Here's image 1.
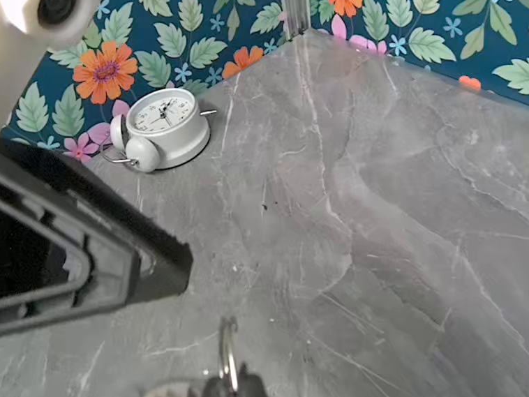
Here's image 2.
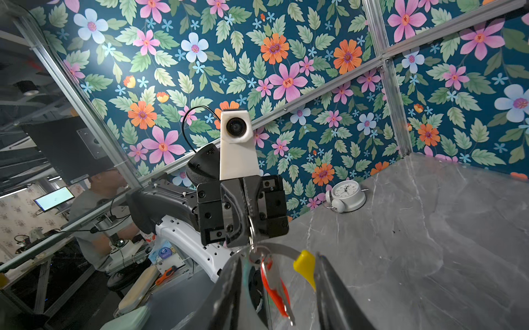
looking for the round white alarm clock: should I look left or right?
Right
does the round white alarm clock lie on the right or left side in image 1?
Left
